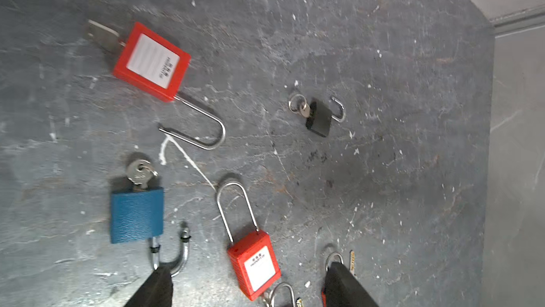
In the photo, the small black padlock at column 319, row 118 appears, relative to the blue padlock at column 137, row 214, more to the right.
Sliding the small black padlock at column 319, row 118 over to the blue padlock at column 137, row 214 would move it in the image in this vertical direction: down.
the depth move for the small black padlock at column 319, row 118 to reach the blue padlock at column 137, row 214, relative to the camera, is closer
